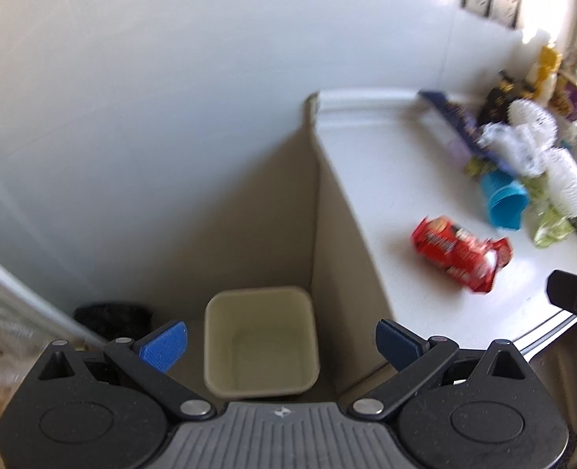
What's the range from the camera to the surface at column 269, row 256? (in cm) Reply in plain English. From the viewpoint of this photo, the surface at column 269, row 256 is 75.1 cm away.
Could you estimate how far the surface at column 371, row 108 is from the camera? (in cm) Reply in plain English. The camera is separated from the surface at column 371, row 108 by 44.2 cm.
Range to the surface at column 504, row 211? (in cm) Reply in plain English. The depth of the surface at column 504, row 211 is 31.7 cm.
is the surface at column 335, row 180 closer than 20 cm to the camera No.
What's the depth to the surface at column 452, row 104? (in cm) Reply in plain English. Looking through the camera, the surface at column 452, row 104 is about 39.9 cm away.
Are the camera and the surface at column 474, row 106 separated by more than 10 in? Yes.
